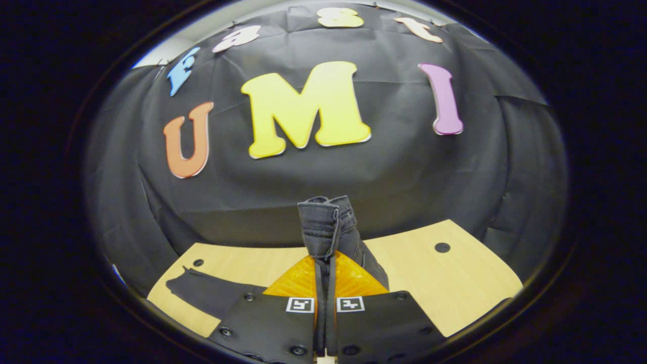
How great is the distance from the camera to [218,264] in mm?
458

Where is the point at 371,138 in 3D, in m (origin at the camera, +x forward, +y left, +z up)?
(0.565, -0.179, 0.199)

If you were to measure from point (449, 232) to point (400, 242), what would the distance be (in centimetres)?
20.3

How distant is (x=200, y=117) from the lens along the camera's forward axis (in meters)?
0.486

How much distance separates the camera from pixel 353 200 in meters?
0.634

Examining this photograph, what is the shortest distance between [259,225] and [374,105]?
73.6cm

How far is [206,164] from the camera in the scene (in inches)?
21.43

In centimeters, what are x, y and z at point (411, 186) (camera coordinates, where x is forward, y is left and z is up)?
(62.3, -37.5, -0.4)

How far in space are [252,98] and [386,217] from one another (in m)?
0.801

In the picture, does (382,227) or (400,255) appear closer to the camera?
(400,255)

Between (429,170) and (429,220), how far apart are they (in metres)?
0.273

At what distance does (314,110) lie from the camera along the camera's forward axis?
54.0 centimetres

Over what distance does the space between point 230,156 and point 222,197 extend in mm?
205

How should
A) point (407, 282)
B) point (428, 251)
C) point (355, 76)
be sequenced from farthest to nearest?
point (355, 76)
point (428, 251)
point (407, 282)

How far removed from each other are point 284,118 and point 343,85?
27.3cm

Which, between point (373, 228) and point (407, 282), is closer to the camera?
point (407, 282)

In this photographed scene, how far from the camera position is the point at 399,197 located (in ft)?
2.086

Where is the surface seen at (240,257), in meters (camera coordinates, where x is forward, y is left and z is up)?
(0.520, 0.327, -0.316)

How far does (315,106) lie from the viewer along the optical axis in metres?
0.537

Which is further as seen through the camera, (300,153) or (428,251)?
(300,153)

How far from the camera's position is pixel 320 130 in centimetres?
55.6

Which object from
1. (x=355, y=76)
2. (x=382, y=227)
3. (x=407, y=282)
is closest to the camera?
(x=407, y=282)

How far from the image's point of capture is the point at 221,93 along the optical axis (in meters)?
0.505
